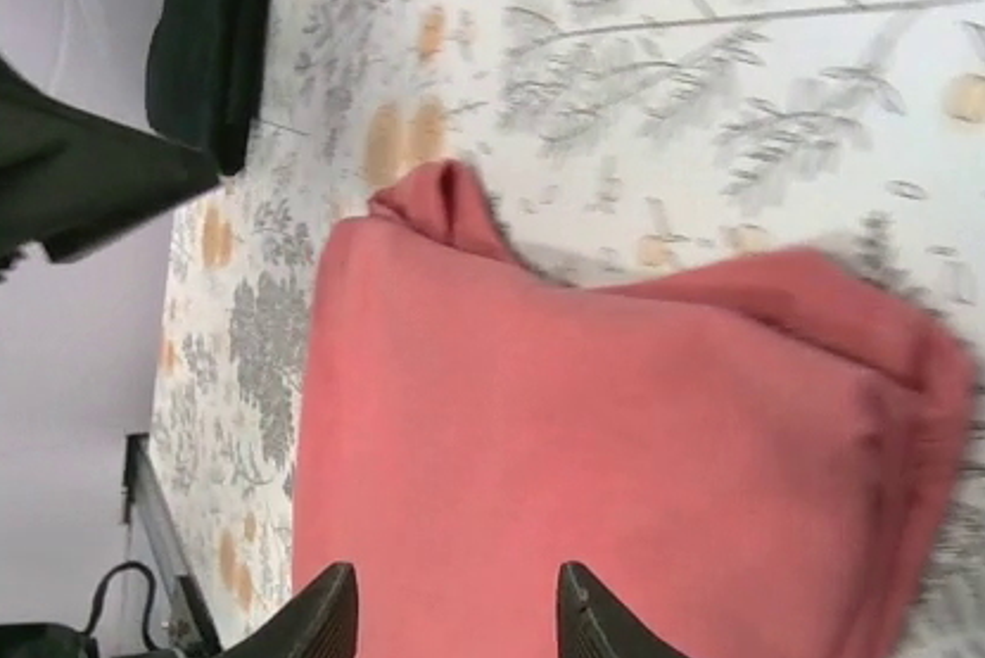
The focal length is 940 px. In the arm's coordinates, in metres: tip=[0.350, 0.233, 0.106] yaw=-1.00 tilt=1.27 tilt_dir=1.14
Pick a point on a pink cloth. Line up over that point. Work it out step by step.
Pink cloth: pixel (734, 438)
Spot straight below the gripper: (759, 570)
Offset right in the image ≈ -0.004 m
Offset up in the image ≈ 0.027 m
Image right, in the arm's axes = (cos(yaw), sin(yaw)) = (cos(-1.00), sin(-1.00)) = (0.540, -0.841)
Image up, in the arm's axes = (-sin(yaw), cos(yaw)) = (0.841, 0.540)
Move = offset right × image right + offset up × image up = -0.004 × (0.540, -0.841) + 0.027 × (0.841, 0.540) = (0.021, 0.018) m
New position = tip + move = (0.350, 0.233) + (0.021, 0.018) = (0.371, 0.251) m
Distance to move = √(0.021² + 0.018²) = 0.028 m
Lined up before the move (within 0.02 m)? 0.028 ≥ 0.02, so no
